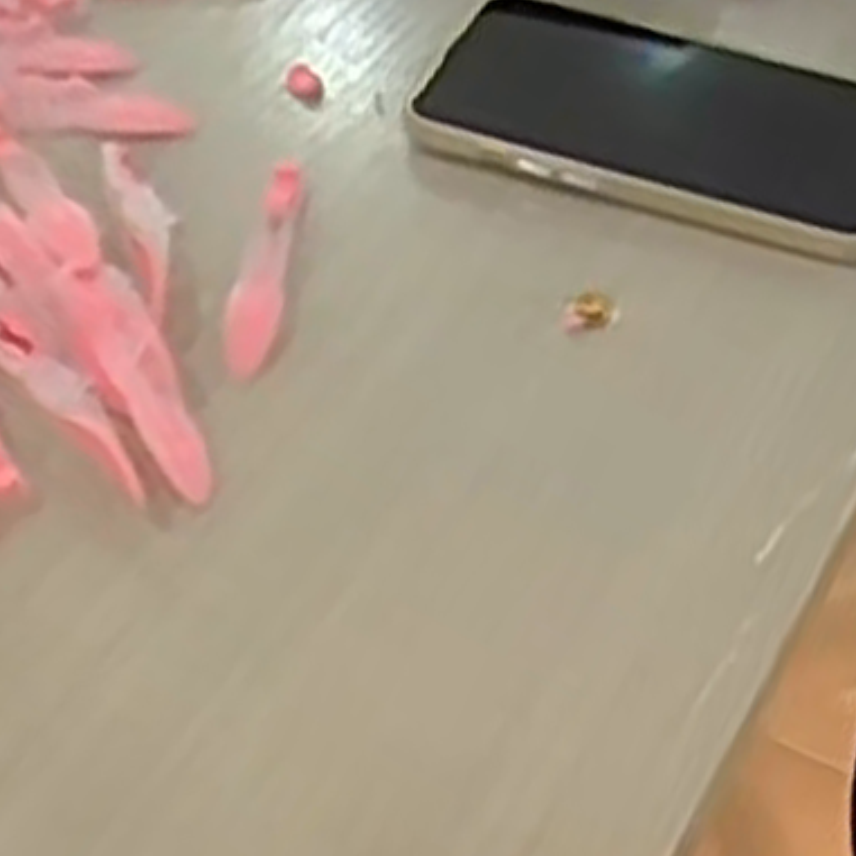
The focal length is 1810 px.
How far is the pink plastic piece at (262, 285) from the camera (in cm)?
48.9
